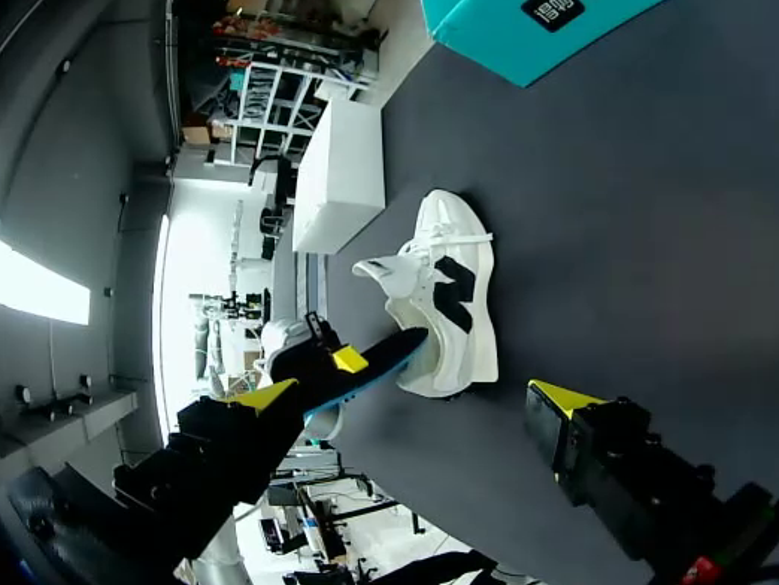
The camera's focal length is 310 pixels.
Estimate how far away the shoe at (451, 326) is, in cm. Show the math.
Actual span ≈ 20.9 cm
Opposite edges: (414, 234), (474, 380)
Span in the image = sqrt((474 - 414)^2 + (380 - 234)^2) = 158 px
Distance from the camera = focal length * actual span / span in the image = 310 * 20.9 / 158 = 41.0 cm
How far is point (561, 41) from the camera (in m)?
0.264
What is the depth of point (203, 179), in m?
4.073
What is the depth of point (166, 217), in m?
3.757
